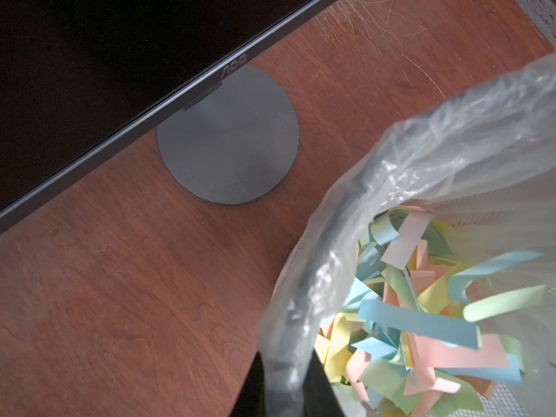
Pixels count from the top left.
In the eye-in-hand camera, the up/down gap between the gripper's aim and the yellow sticky note at <324, 343> is 9.2 cm down.
Seen from the wrist camera, the pink sticky note at <435, 355> sits off the gripper axis vertically, at 7.0 cm down.
The side-to-side move that centers the gripper on the pink sticky note at <435, 355> is 10.2 cm to the right.
For alignment with the yellow sticky note at <324, 343>, the direction of travel is right.
The approach-axis offset between the TCP and the pink sticky note at <435, 355> is 4.0 cm.
